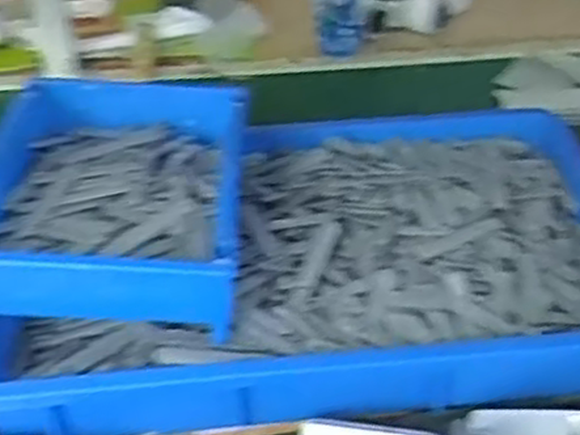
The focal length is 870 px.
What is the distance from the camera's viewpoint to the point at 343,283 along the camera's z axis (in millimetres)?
787

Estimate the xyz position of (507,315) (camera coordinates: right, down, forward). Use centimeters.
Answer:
(18.7, 8.4, 73.5)

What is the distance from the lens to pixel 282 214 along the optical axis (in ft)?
2.774

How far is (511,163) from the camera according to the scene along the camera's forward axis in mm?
957

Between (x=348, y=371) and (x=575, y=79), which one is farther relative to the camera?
(x=575, y=79)

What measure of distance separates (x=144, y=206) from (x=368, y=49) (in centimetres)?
71.6

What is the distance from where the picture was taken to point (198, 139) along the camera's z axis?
2.855ft

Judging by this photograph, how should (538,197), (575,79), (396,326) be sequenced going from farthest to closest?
(575,79) > (538,197) > (396,326)

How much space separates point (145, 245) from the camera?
2.315 ft

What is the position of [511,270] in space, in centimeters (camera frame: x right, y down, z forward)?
(20.2, 4.8, 78.4)

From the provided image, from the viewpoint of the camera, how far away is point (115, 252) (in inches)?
27.58

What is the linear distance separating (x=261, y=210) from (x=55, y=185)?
0.192m

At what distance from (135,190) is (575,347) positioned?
15.36 inches

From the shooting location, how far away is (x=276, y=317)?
0.724 meters

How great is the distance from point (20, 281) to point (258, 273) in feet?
0.652

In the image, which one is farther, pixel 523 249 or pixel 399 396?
pixel 523 249

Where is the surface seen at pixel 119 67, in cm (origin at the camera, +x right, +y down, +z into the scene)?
(-24.2, -21.3, 127.7)

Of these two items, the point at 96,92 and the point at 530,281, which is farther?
the point at 96,92

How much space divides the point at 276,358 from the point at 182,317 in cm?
8.3

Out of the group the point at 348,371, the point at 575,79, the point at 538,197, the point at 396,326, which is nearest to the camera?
the point at 348,371

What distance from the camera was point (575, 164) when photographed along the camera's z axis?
0.865 meters

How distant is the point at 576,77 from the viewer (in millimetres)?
1254

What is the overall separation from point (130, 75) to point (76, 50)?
10.9cm
